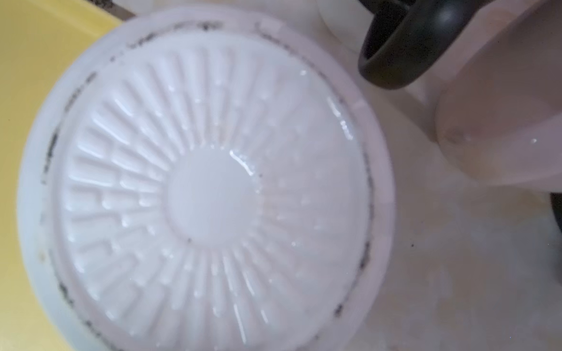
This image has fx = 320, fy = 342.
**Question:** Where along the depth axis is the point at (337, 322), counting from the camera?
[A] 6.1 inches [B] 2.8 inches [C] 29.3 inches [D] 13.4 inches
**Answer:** B

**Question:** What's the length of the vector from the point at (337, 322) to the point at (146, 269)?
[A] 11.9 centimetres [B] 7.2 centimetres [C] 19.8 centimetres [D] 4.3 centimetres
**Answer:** D

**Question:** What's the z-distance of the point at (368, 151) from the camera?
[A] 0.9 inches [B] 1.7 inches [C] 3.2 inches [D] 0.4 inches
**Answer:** C

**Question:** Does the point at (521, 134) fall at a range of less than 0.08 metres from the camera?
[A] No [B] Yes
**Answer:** A

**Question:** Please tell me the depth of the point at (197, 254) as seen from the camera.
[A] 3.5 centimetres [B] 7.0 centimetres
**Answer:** B

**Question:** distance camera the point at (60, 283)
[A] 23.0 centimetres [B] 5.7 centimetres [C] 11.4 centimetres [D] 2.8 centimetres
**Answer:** B

